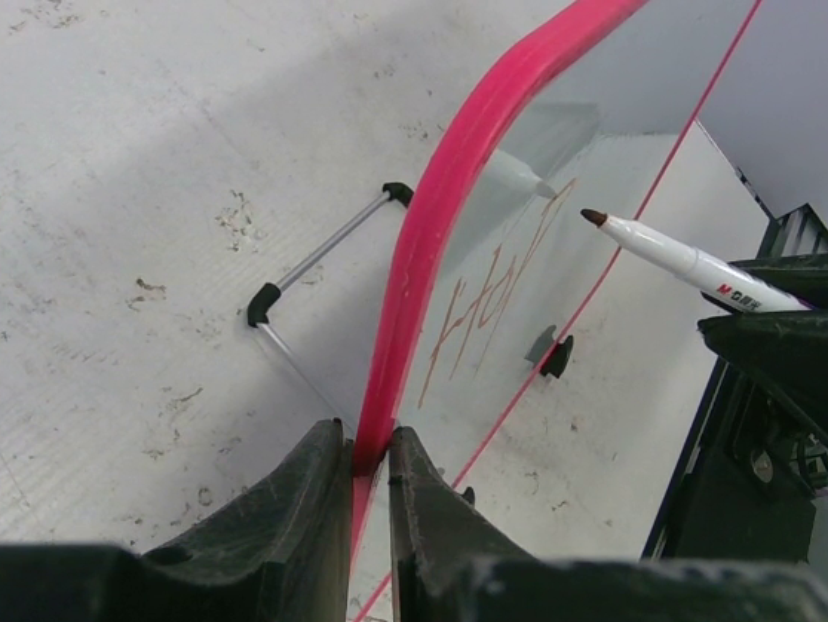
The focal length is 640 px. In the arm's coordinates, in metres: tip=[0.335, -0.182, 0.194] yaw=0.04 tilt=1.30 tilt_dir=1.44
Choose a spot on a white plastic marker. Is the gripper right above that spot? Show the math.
White plastic marker: at (745, 293)
Where the gripper would land: (173, 522)
Offset right in the image ≈ 0.102 m
Offset up in the image ≈ 0.049 m
Image right, in the arm's axes = (cos(yaw), sin(yaw)) = (cos(0.04), sin(0.04)) = (0.999, 0.040)
Image up, in the arm's axes = (-sin(yaw), cos(yaw)) = (-0.040, 0.999)
Move = offset right · image right + offset up · image up = 0.102 · (0.999, 0.040) + 0.049 · (-0.040, 0.999) = (0.100, 0.053) m
Target = tip + move = (0.335, -0.182) + (0.100, 0.053) = (0.435, -0.129) m
Length of the move = √(0.100² + 0.053²) = 0.113 m
Lined up (within 0.02 m)? 0.113 ≥ 0.02, so no
